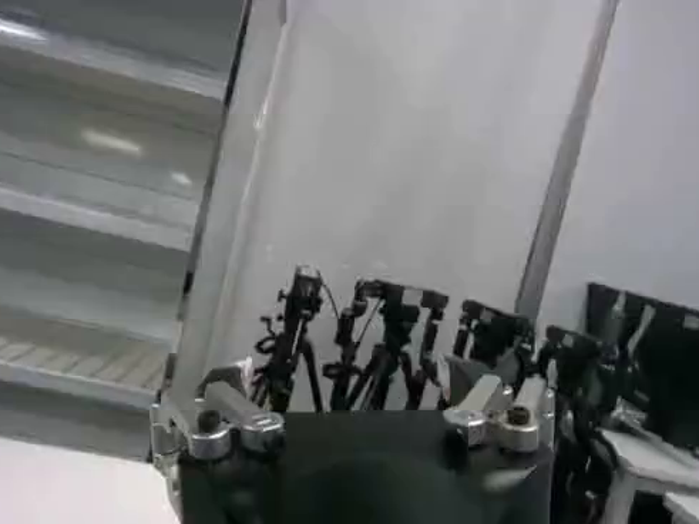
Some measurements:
Pixel x=2, y=121 is how far from the camera? Answer: 1.33 meters
Give the 3D distance separating pixel x=638, y=339 and pixel x=104, y=315. Answer: 1.62 meters
Distance from camera: which is greater, pixel x=104, y=315 or pixel x=150, y=237? Answer: pixel x=104, y=315
I want to know how far pixel x=638, y=339 is from the camera. Answer: 1.45 meters
Are the camera and pixel x=463, y=352 separated by more than 0.8 meters? Reply YES or NO. Answer: YES
I'd like the distance from the camera to pixel x=619, y=419. Answer: 1.40 meters
